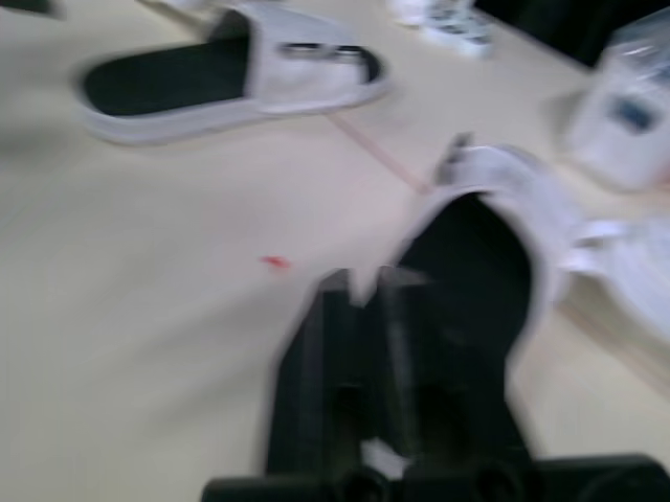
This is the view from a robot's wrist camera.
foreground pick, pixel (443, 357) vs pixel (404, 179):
Pixel (443, 357)
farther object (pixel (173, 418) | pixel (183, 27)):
Pixel (183, 27)
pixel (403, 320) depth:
0.07m
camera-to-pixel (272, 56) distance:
0.28m
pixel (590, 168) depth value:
0.33m
